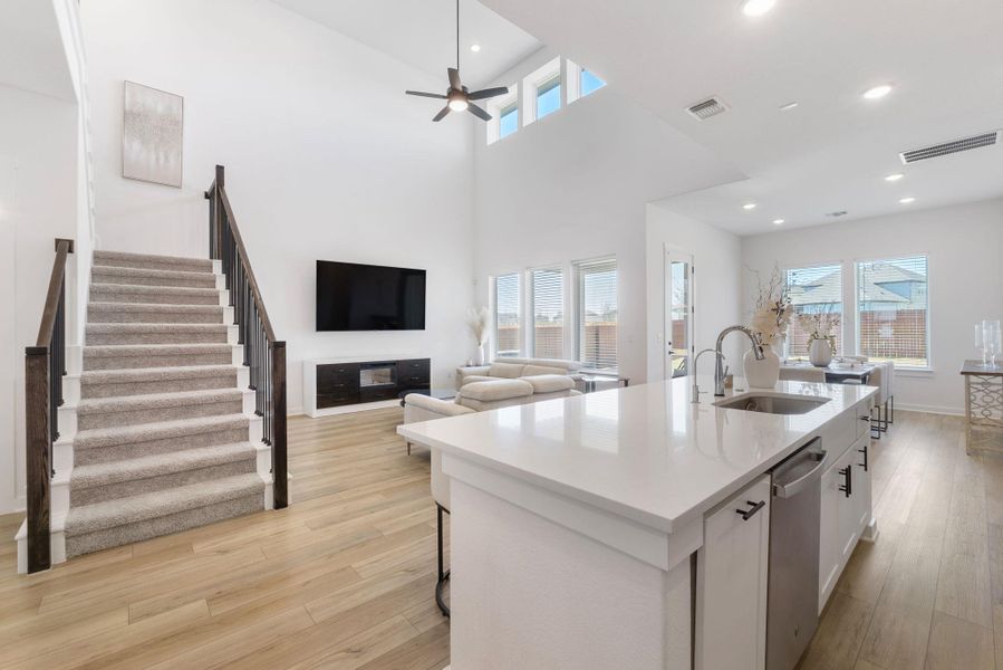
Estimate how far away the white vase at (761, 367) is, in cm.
240.6
